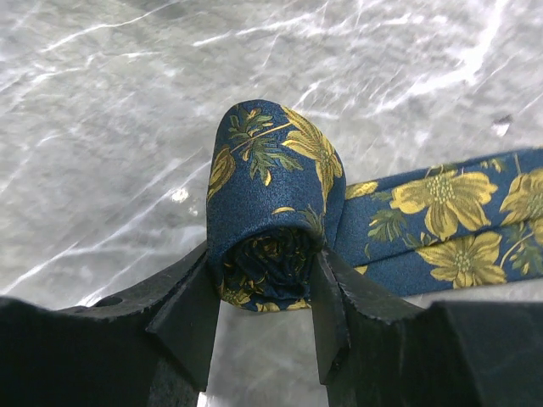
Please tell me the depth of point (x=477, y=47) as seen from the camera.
Looks like 21.2cm.
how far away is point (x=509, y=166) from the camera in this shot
I'd say 16.6cm.
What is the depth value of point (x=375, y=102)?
It's roughly 20.1cm from the lens.
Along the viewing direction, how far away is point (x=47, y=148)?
Maybe 19.7cm.
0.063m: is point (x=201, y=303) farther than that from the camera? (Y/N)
Y
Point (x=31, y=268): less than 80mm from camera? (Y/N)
N
